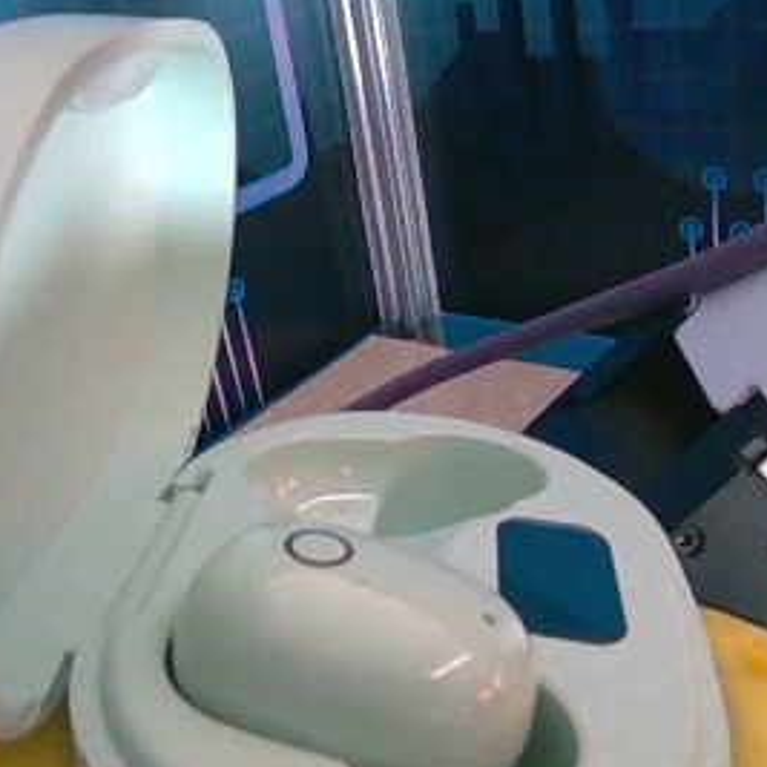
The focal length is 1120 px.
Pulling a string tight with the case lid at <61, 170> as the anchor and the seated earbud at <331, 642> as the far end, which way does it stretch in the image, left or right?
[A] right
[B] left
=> [A]
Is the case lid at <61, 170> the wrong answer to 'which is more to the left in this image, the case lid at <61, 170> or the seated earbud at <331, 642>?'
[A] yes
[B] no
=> [B]
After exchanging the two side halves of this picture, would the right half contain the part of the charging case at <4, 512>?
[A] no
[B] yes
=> [B]
